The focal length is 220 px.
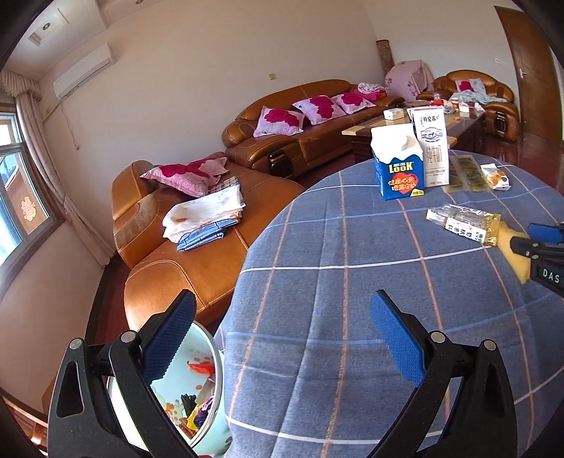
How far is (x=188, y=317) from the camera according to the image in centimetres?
9.6

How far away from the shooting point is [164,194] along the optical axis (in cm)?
118.2

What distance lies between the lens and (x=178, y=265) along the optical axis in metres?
0.804

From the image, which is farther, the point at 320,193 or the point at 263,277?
the point at 320,193

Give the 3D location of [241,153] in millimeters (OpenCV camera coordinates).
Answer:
(-371, -701, 1854)

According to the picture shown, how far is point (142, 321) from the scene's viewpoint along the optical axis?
66.9 centimetres

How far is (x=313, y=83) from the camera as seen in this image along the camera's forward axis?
2.351 m

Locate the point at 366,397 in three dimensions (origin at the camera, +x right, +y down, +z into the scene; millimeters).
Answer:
(65, 127, 121)

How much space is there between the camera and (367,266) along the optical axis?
231 millimetres

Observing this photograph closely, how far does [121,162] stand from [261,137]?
63.83 inches

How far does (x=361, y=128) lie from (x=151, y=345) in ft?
5.181

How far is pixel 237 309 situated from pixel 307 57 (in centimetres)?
337.5

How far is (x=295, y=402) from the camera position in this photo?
0.132m

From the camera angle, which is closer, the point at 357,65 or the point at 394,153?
the point at 394,153

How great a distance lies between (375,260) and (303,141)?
1.775 metres

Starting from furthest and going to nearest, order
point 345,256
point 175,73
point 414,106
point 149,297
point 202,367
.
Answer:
1. point 175,73
2. point 414,106
3. point 149,297
4. point 202,367
5. point 345,256

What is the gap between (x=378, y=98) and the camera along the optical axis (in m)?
2.242

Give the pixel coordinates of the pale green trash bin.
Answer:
(183, 405)
